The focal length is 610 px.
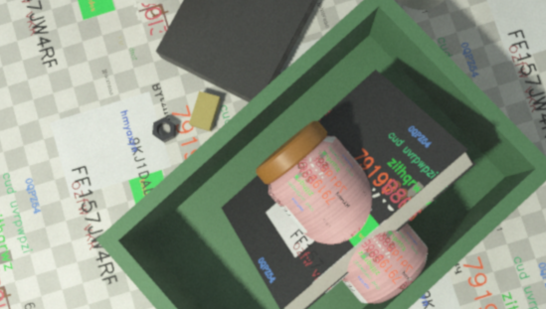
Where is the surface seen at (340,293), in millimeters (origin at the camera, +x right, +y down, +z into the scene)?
(59, 122, 528)

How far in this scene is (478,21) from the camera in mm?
554

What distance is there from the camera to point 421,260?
1.437 ft

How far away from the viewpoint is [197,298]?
0.534 meters

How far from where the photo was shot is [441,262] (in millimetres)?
456

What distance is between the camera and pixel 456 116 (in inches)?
20.53

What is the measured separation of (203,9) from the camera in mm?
544

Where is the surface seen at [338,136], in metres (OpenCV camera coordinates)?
(0.052, -0.014, 0.483)

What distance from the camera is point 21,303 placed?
0.545 meters

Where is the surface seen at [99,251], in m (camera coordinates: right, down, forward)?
(-0.155, 0.088, 0.547)

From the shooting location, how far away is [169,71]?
56.4cm

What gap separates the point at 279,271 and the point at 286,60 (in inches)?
8.13

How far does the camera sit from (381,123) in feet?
1.530
